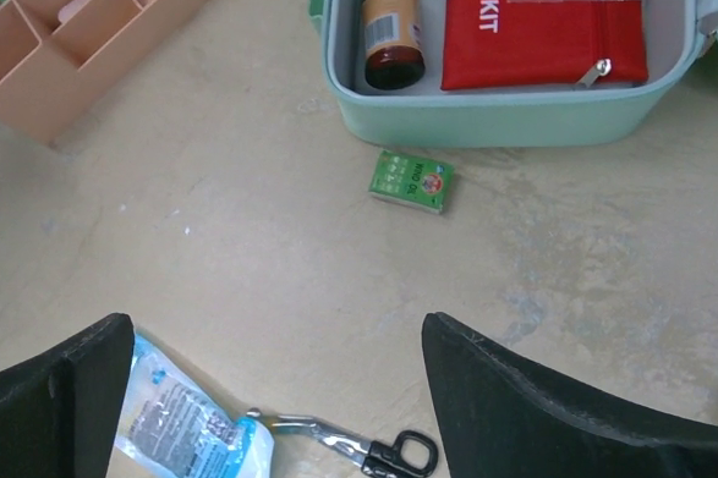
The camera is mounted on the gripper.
How far should I advance the hand so its fingertips are level with the red pouch (inches)? Round it. Just the number. 11
If the end effector travels 20 inches straight along where it's pointed, does it stop short of the small green box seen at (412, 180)? (Y/N) N.
How much further along its pointing direction must the tool tip go to reach the level of the brown bottle (inches)? Round it. Just the number. 11
Tell me which way, left or right, the TCP should go for the brown bottle. right
hmm, the small green box... left of my hand or right? right
